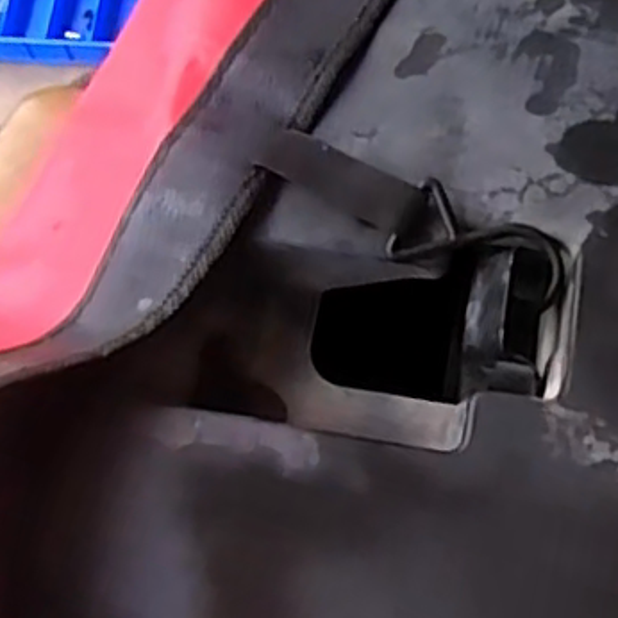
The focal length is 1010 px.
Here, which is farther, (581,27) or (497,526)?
(581,27)

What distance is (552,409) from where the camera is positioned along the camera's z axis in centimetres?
28.7

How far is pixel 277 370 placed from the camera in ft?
1.111

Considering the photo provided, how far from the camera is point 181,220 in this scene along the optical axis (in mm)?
321

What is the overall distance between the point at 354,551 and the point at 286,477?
0.088 feet

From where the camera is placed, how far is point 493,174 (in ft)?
1.030

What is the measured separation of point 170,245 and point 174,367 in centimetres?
3.8

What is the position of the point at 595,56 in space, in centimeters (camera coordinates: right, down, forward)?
(9.3, -8.2, 32.2)

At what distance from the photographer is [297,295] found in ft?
1.120

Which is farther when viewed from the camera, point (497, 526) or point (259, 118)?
point (259, 118)

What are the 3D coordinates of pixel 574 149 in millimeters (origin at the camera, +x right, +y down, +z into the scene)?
(83, -50, 313)

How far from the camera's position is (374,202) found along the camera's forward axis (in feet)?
1.016

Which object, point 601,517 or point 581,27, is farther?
point 581,27

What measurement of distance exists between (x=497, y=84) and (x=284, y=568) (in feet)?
0.537

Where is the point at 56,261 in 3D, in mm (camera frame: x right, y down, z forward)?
(-88, -17, 350)

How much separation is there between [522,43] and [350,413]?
0.134 meters

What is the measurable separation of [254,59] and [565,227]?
0.119 m

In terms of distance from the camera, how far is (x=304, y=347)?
341mm

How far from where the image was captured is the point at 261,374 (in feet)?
1.112

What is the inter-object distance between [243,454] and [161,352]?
0.045m

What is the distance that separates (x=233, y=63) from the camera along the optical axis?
34.0 cm
